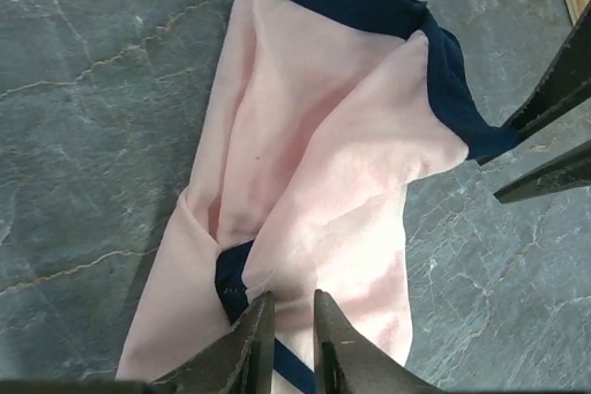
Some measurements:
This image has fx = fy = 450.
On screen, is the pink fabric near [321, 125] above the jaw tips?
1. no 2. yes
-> 2. yes
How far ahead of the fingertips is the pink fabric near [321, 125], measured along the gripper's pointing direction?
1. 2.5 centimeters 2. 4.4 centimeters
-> 2. 4.4 centimeters
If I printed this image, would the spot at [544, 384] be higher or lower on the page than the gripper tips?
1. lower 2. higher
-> 1. lower
